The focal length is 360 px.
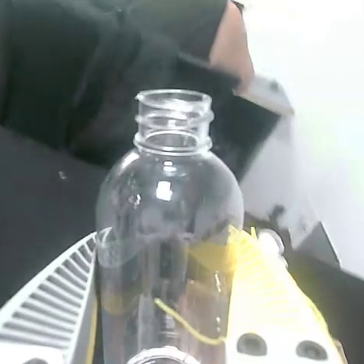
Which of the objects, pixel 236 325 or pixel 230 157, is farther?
pixel 230 157

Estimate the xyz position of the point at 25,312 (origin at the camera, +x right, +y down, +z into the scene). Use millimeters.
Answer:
(-38, 32, 85)

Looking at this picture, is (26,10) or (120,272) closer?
(120,272)

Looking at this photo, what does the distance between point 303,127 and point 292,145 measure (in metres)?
0.10

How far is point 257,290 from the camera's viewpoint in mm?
98

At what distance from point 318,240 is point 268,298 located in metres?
1.56

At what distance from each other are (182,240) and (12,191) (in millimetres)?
379

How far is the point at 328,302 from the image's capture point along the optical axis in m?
0.48

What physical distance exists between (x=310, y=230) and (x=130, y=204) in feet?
5.38

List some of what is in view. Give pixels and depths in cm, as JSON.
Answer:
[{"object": "open bottle", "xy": [167, 191], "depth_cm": 9.2}]

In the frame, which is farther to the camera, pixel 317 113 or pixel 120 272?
pixel 317 113

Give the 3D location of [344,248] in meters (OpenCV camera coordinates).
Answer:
(0.600, 0.246, 1.354)

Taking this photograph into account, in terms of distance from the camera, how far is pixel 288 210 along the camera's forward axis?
1.80 metres

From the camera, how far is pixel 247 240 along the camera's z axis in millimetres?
116

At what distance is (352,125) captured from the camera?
153.5 centimetres

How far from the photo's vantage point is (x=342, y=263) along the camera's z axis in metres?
1.34

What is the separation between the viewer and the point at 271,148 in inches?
75.30

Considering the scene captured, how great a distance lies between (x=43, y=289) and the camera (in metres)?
0.09
